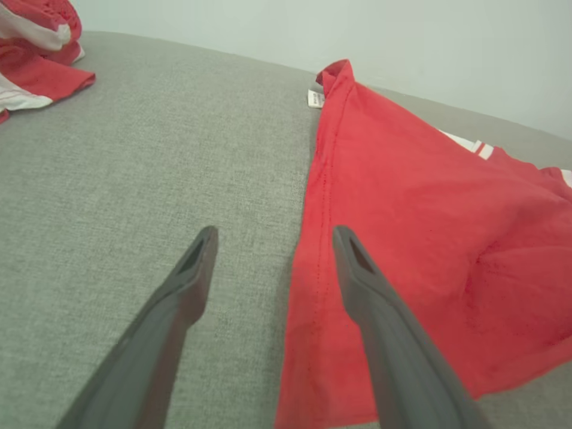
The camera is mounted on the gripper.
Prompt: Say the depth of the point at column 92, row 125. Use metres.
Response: 0.207 metres

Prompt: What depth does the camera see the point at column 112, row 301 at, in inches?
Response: 5.2 inches

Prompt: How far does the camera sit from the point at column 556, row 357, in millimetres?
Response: 149 millimetres

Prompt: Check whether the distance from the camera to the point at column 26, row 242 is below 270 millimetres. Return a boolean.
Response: true

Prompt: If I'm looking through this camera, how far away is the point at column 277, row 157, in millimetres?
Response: 221 millimetres

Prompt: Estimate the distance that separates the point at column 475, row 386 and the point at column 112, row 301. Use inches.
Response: 7.2 inches

